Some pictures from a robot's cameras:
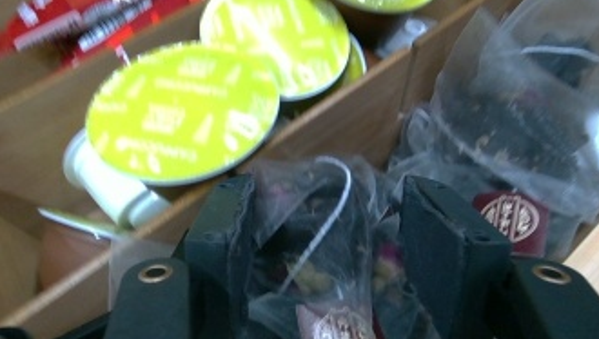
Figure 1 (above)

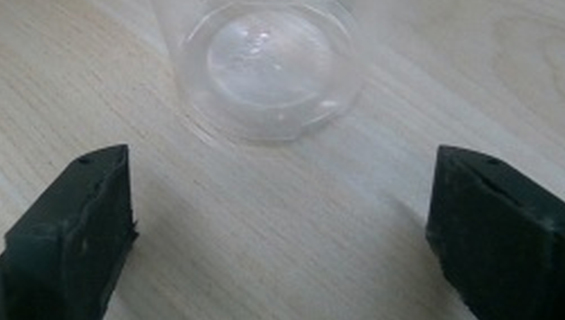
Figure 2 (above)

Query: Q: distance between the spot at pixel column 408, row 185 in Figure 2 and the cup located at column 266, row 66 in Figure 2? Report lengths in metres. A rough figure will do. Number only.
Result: 0.04
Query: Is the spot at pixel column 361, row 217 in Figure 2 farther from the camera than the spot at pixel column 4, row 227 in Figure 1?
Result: No.
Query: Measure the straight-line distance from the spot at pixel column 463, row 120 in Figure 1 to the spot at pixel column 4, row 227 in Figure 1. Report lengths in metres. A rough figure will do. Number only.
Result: 0.16
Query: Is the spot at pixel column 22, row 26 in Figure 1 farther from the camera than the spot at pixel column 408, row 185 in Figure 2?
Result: Yes.
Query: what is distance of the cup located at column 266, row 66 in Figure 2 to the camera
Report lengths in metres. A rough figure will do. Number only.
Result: 0.12
